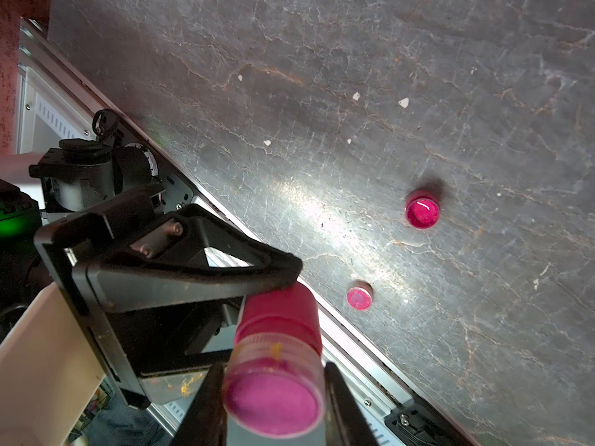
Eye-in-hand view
Is the translucent lid small enough across to fit a 0.8 inches opening? Reply YES or NO.
Answer:
NO
